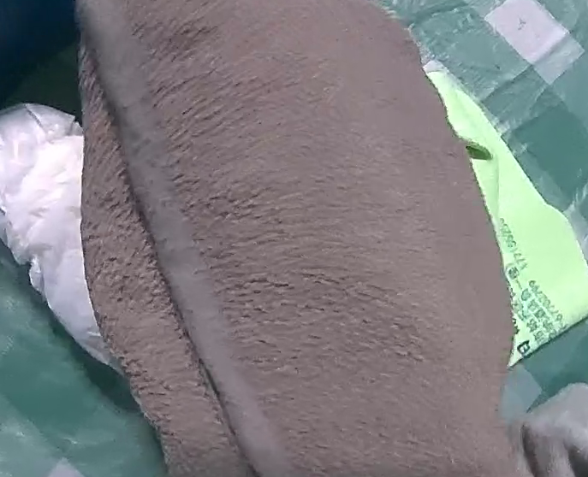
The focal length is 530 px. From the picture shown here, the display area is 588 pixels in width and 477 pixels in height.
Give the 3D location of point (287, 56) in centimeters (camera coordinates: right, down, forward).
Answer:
(-0.2, -3.7, 10.2)

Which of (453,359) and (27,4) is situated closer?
(453,359)

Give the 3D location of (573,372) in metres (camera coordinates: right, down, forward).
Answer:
(0.095, 0.042, 0.156)

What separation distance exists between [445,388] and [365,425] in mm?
17

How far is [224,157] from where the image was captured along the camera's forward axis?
9.4 cm

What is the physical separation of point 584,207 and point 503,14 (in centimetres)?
7.9

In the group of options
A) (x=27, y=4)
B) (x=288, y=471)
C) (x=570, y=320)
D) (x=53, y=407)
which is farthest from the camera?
(x=570, y=320)

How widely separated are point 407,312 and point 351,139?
0.117 feet

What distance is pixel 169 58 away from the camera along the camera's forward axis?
3.71 inches

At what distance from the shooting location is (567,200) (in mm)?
166

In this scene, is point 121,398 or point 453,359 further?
point 121,398

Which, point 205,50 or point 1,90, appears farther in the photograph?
point 1,90

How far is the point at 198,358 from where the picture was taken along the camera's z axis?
0.295 feet

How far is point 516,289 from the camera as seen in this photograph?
15.6 centimetres

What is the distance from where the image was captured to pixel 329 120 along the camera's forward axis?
0.10 metres

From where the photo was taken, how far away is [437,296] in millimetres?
98

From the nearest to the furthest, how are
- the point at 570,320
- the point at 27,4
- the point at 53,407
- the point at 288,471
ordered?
the point at 288,471 → the point at 27,4 → the point at 53,407 → the point at 570,320

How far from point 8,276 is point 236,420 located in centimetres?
9.8

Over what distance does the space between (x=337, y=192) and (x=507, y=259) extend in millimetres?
85

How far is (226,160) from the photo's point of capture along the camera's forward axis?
0.09 metres

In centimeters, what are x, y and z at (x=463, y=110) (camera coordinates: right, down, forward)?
(5.5, -4.5, 16.6)

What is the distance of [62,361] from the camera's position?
0.460 feet

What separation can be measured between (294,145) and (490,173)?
89mm
